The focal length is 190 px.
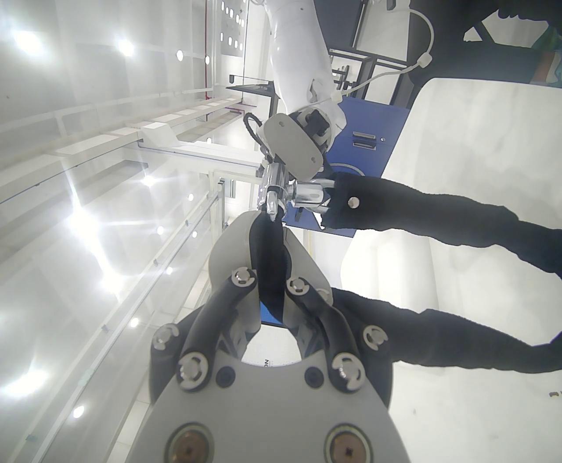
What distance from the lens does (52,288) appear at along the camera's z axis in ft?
7.81

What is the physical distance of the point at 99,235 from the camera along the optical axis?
279.5 centimetres

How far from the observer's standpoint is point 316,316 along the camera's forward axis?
2.91 inches

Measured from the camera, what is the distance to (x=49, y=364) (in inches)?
97.98

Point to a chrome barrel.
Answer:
(307, 193)

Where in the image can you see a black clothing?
(440,211)

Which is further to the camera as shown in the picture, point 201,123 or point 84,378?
point 201,123

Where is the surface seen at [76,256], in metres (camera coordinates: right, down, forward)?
(-2.548, 0.345, 2.571)

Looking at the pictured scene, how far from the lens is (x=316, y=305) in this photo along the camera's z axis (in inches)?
3.01

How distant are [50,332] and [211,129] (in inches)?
177.31

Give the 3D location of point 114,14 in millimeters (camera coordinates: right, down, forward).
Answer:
(-2032, -2821, 2557)

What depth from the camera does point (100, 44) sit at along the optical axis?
2.49 meters

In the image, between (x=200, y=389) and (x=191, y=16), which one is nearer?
(x=200, y=389)

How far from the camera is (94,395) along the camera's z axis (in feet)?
9.88

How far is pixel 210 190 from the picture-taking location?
4.80 meters

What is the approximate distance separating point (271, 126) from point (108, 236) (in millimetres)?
3663

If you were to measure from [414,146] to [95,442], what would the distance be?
5497 millimetres

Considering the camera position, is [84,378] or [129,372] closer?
[84,378]

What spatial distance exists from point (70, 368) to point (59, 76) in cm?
373.3
